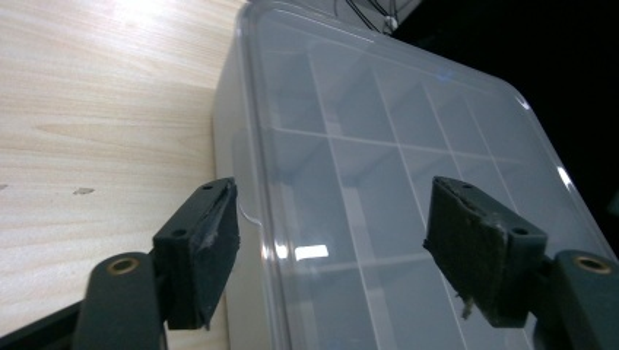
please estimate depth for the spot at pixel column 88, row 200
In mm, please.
170 mm.
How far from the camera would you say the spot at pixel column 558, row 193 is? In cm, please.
28.5 cm.
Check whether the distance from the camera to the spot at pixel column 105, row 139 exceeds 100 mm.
Yes.
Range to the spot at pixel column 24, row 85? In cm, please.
17.6 cm.
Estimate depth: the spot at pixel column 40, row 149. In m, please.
0.168 m.
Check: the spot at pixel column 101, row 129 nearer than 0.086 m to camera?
No.
